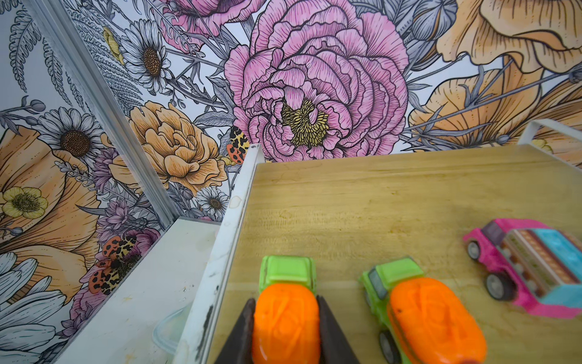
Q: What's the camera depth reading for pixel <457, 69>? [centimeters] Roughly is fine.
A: From where the picture was taken, pixel <457, 69> is about 30 cm away.
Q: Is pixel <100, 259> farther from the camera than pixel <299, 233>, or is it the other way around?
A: From the camera's viewpoint, the farther of pixel <100, 259> and pixel <299, 233> is pixel <100, 259>.
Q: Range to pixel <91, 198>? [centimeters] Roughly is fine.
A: In this image, the depth of pixel <91, 198> is roughly 50 cm.
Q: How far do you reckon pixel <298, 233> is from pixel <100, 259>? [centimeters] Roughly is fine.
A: Taking depth into account, pixel <298, 233> and pixel <100, 259> are 63 cm apart.
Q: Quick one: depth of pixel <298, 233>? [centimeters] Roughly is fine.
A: Pixel <298, 233> has a depth from the camera of 16 cm.
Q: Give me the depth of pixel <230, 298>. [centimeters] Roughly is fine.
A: The depth of pixel <230, 298> is 12 cm.
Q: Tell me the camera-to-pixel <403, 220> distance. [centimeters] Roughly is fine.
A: Pixel <403, 220> lies at roughly 15 cm from the camera.
